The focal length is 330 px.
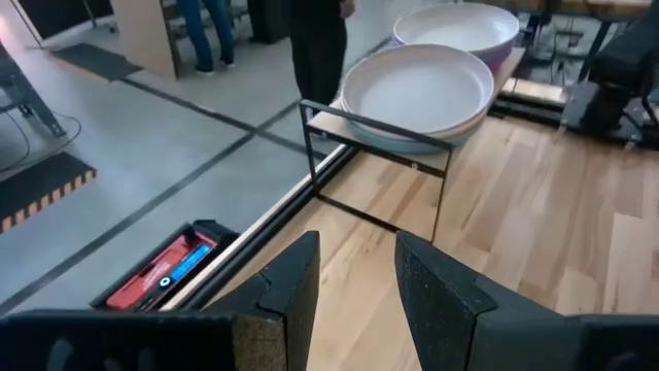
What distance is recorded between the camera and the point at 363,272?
44.8cm

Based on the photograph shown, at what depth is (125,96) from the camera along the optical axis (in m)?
2.89

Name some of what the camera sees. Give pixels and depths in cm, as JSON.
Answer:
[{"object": "purple-rimmed plate", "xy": [465, 25], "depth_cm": 59.4}]

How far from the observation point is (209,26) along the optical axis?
11.377ft

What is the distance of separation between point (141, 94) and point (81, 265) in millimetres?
1860

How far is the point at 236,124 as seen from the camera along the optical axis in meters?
2.44

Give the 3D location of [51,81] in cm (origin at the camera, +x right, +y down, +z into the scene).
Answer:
(-267.5, -101.7, 315.6)

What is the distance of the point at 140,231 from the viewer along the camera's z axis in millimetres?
1707

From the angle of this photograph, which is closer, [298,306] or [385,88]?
[298,306]

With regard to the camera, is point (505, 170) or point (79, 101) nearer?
point (505, 170)

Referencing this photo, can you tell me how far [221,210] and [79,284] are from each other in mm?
698

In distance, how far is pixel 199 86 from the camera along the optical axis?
2954mm

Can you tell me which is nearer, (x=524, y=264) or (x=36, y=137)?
(x=524, y=264)

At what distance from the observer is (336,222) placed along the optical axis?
1.697ft

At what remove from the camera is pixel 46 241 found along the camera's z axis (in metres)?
1.69

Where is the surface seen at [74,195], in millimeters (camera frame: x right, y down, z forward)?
(-1528, 41, 1962)

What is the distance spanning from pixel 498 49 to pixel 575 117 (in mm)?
283

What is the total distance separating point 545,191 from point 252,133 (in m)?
2.04
